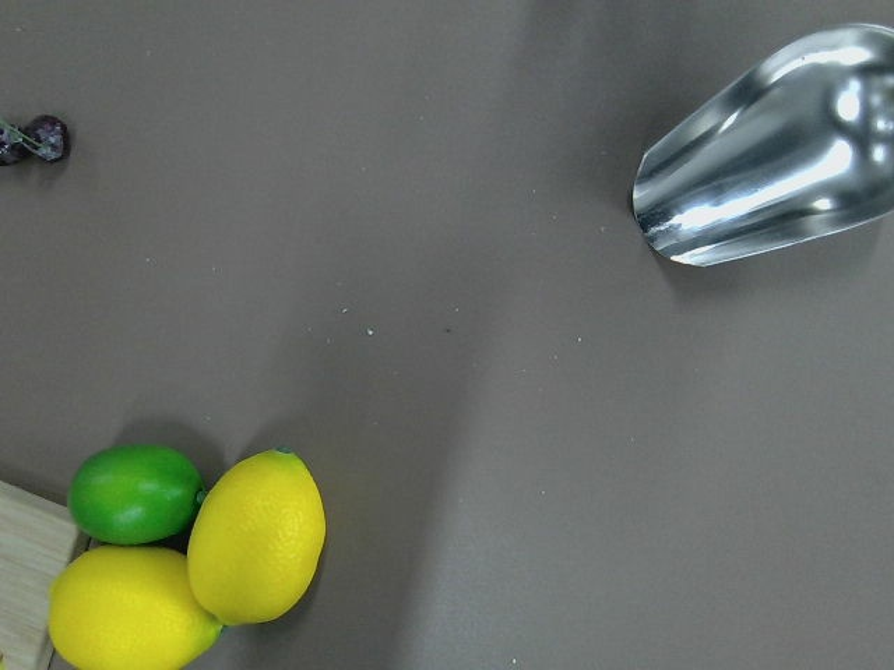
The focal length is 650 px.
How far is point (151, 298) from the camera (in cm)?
38.4
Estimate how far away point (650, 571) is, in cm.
35.4
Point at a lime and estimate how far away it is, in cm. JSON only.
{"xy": [134, 494], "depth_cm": 33.4}
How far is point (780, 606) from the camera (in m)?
0.35
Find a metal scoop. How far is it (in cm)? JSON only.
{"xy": [784, 161], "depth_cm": 33.2}
